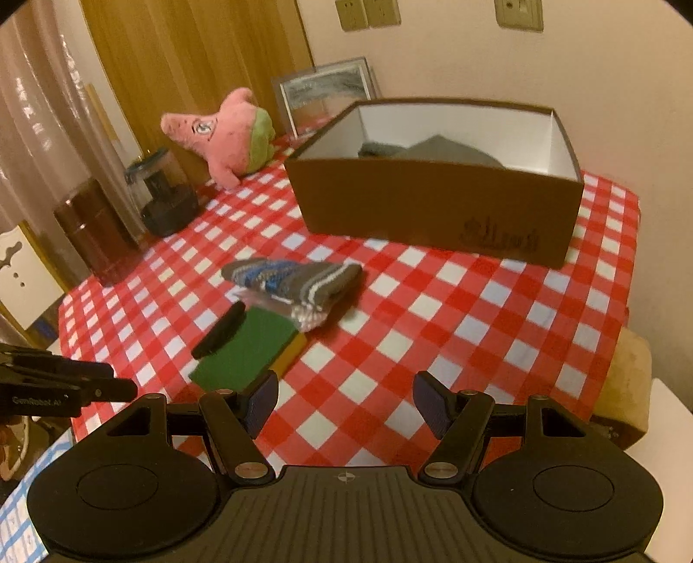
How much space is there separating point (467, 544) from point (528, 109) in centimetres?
53.9

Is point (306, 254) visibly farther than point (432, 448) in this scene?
Yes

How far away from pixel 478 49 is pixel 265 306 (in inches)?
22.46

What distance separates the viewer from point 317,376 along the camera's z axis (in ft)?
0.991

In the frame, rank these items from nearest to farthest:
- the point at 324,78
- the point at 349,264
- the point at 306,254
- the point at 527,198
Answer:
the point at 527,198 → the point at 349,264 → the point at 306,254 → the point at 324,78

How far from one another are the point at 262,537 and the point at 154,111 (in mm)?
742

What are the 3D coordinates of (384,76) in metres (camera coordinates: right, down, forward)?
(0.088, -0.511, 0.606)

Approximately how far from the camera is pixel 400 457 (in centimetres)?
23.4

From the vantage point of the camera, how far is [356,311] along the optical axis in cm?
34.4

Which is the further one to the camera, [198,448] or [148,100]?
[148,100]

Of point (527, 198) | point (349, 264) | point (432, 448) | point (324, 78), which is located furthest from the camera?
point (324, 78)

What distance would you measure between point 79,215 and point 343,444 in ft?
1.785

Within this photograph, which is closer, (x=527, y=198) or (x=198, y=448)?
(x=198, y=448)

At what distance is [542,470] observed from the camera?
0.051 m

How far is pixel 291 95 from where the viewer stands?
60.7 centimetres

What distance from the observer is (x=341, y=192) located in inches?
14.44

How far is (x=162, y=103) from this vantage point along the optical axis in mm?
506

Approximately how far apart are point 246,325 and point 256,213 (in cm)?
27.6

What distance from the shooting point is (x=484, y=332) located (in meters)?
0.289

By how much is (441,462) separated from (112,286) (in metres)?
0.640

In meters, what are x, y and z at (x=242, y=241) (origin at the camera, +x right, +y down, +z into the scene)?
(-0.159, -0.091, 0.479)

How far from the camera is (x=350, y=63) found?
1.905ft

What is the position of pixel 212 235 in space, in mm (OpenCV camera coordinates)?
(-227, -110, 515)
